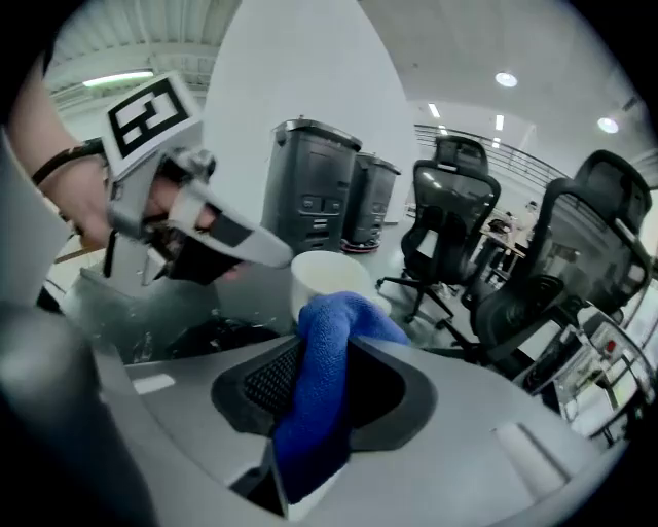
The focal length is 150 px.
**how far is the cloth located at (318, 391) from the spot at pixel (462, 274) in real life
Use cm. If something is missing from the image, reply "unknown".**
101.1

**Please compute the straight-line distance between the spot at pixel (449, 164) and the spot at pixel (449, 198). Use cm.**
17.6

